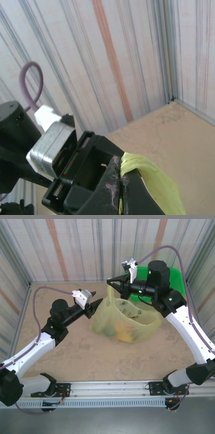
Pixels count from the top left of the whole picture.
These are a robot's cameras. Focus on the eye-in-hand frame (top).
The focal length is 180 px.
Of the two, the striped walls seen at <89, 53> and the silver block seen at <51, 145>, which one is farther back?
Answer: the striped walls
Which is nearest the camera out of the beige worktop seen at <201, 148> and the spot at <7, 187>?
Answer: the spot at <7, 187>
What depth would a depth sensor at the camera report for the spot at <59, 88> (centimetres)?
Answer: 70.6 cm
